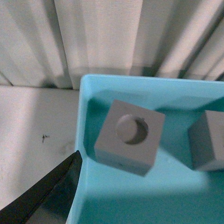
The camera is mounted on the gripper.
By my estimate, the round-recess cube @ (130, 136) is 288 millimetres from the camera.
For alignment with the round-recess cube @ (130, 136), the direction of travel is left.
